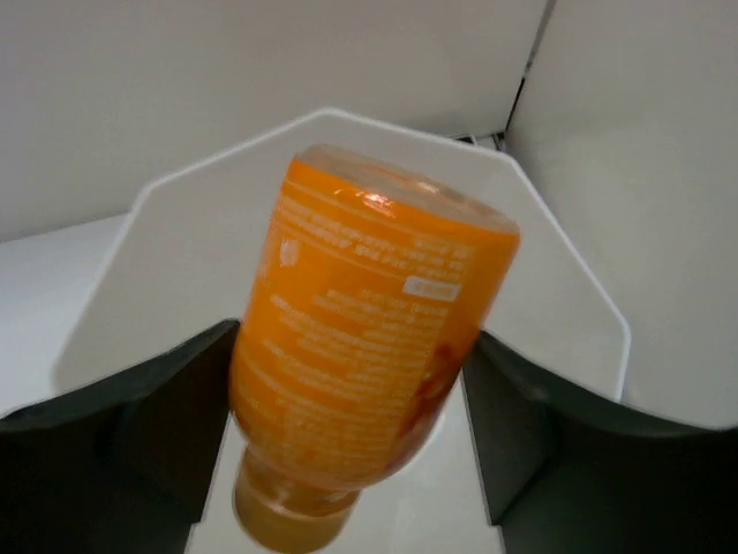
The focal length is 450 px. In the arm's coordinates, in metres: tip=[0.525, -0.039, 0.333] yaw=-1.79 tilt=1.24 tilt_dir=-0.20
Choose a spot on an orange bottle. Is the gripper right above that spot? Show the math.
Orange bottle: at (369, 335)
Where the gripper would land: (350, 334)
Offset right in the picture ≈ 0.009 m
Offset up in the picture ≈ -0.013 m
Picture right, in the arm's axes = (cos(yaw), sin(yaw)) = (cos(-1.79), sin(-1.79)) = (-0.217, -0.976)
Picture up, in the arm's axes = (-sin(yaw), cos(yaw)) = (0.976, -0.217)
Move = offset right * picture right + offset up * picture up = 0.009 * (-0.217, -0.976) + (-0.013) * (0.976, -0.217) = (-0.015, -0.006) m
Target = tip + move = (0.525, -0.039) + (-0.015, -0.006) = (0.510, -0.045) m
Distance to move = sqrt((-0.015)^2 + (-0.006)^2) = 0.016 m
Lined up (within 0.02 m)? 0.016 < 0.02, so yes
